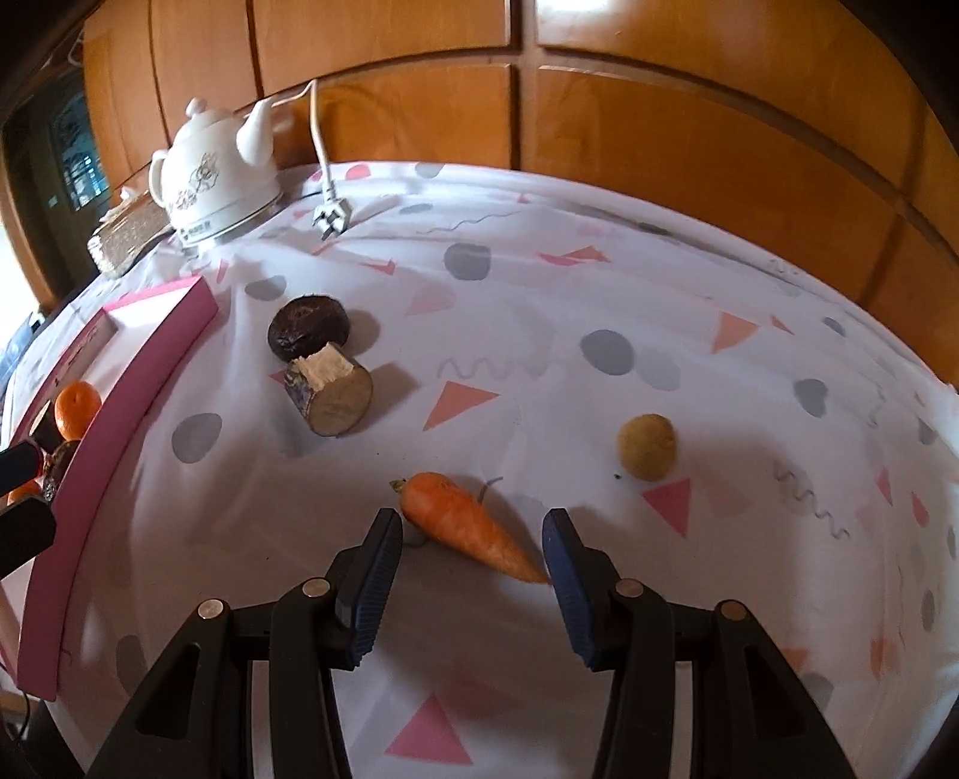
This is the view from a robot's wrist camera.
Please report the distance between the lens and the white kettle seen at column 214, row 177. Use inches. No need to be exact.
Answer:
10 inches from the camera.
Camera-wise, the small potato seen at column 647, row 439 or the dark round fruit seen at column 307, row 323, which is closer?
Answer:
I'd say the small potato.
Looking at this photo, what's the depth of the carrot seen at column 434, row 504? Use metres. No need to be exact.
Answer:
The camera is 0.12 metres from the carrot seen at column 434, row 504.
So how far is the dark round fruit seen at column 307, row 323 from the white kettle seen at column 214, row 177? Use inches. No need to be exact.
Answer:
Straight line: 12 inches.
